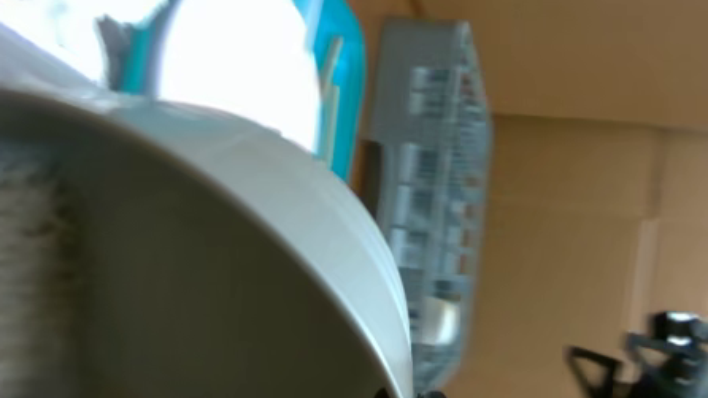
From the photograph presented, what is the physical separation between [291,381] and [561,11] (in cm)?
73.3

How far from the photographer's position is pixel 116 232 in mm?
138

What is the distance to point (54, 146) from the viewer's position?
0.378 ft

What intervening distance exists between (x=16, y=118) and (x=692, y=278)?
3.840ft

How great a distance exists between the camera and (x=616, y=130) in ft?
3.57

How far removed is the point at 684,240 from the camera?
3.276 ft

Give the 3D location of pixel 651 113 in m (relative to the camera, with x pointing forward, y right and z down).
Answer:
(0.969, 0.588, -0.171)

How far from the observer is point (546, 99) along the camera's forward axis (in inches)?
39.64

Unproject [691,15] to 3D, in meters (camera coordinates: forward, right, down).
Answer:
(0.663, 0.456, -0.251)

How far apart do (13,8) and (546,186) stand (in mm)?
1062

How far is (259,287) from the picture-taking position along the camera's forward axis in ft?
0.46

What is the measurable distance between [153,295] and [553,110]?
40.99 inches

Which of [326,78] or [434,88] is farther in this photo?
[434,88]

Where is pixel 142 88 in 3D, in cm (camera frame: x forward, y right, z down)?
(27.0, -10.3, -5.4)

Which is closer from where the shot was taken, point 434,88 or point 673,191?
point 434,88

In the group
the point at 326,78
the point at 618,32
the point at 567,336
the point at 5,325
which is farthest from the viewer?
the point at 567,336

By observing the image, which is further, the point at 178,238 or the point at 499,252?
the point at 499,252

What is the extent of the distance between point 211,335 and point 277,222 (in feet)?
0.27

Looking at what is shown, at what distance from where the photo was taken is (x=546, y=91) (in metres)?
0.98

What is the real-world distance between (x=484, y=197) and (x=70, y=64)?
3.313ft

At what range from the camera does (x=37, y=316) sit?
0.444 ft

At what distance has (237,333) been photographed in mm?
147

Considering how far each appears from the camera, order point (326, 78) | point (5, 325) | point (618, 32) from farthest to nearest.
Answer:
point (618, 32) → point (326, 78) → point (5, 325)
